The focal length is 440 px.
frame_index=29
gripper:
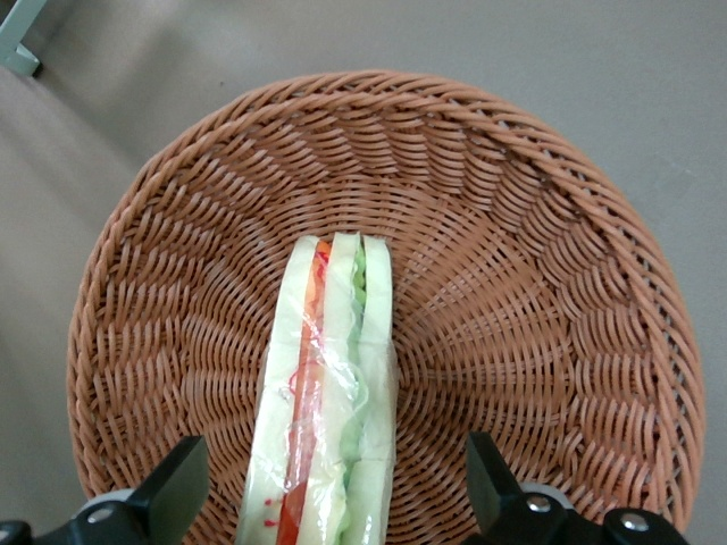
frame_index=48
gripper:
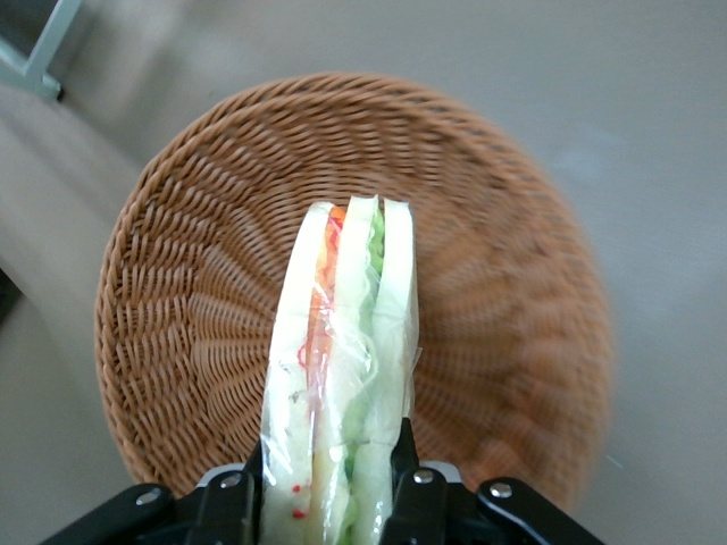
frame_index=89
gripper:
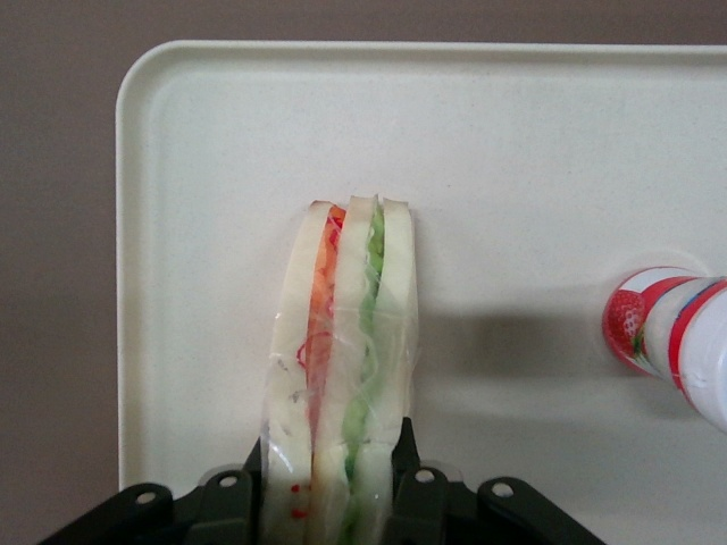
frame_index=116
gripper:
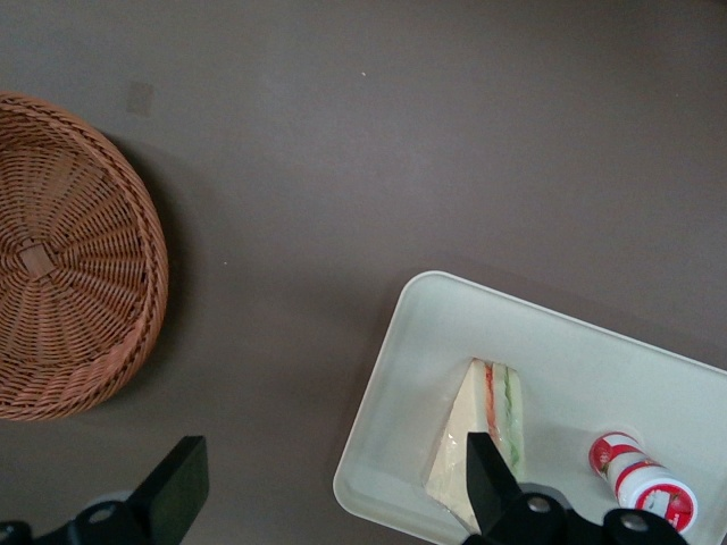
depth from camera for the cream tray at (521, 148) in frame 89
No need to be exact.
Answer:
199 mm
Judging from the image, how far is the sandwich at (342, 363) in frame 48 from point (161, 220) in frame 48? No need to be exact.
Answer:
189 mm
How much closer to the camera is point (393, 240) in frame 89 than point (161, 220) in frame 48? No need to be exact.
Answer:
93 mm
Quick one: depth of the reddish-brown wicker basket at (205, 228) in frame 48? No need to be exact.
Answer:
294 mm
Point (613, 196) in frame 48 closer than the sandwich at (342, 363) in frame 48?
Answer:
no
